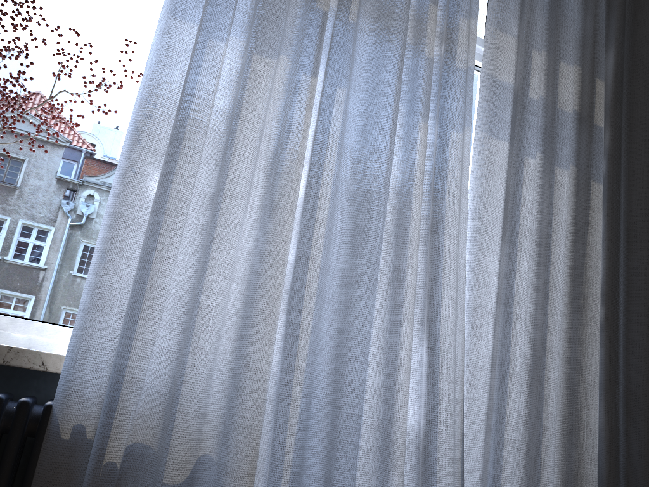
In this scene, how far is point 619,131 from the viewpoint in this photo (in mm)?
1745

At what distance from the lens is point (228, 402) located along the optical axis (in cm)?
117

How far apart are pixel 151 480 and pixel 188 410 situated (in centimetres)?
15

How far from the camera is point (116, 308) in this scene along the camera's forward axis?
3.71 ft

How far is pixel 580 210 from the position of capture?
1656 mm

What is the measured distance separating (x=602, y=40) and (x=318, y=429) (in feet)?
4.93

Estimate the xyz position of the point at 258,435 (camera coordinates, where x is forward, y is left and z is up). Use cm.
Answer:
(114, 13, -37)

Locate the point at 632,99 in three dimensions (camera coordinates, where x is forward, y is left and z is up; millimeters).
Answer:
(1864, -1020, 506)

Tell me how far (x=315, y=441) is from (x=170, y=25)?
0.99 m

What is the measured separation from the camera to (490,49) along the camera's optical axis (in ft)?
5.49

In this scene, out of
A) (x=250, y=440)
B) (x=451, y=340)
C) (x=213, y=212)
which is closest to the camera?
(x=250, y=440)

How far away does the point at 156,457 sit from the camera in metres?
1.10

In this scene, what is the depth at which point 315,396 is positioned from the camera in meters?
1.25

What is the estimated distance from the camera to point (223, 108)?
1311 millimetres

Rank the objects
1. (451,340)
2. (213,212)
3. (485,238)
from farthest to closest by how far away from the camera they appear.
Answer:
(485,238)
(451,340)
(213,212)

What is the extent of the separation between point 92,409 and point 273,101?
80 cm

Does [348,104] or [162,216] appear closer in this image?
[162,216]

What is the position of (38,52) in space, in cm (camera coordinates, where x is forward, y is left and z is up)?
(155, 79, 55)

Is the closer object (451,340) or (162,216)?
(162,216)

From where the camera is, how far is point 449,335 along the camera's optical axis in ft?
4.41

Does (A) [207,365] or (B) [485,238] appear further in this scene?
(B) [485,238]

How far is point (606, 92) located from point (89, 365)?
171 centimetres

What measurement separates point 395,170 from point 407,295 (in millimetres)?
331
